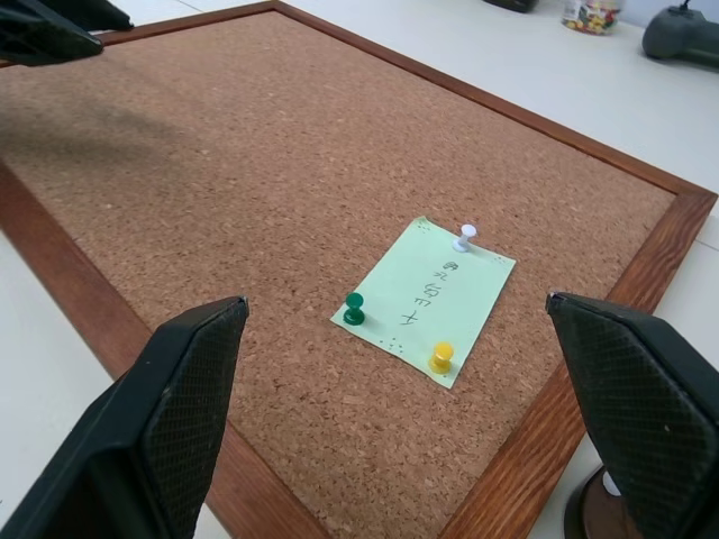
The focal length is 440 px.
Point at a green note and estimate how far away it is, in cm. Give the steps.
Position in the image: (430, 294)
Edges: (373, 268), (482, 325)
Size in the image = sqrt((482 - 373)^2 + (325 - 268)^2) = 123 px
Real size: about 5.0 cm
Distance = focal length * real size / size in the image = 440 * 5.0 / 123 = 17.9 cm
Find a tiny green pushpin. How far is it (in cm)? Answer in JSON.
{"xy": [353, 317], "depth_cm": 17.0}
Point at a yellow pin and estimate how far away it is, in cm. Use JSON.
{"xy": [440, 362], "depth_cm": 15.3}
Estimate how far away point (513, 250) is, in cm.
20.7
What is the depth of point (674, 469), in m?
0.06
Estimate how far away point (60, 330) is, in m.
0.17
